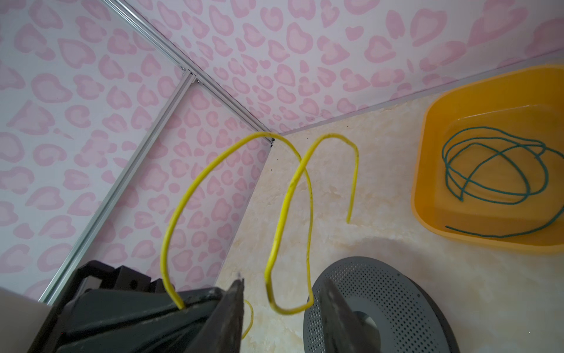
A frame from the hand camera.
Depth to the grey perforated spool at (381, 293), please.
0.280 m
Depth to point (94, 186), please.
0.571 m
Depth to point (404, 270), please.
0.327 m
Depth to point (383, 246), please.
0.366 m
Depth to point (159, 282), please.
0.162 m
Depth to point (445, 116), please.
0.363 m
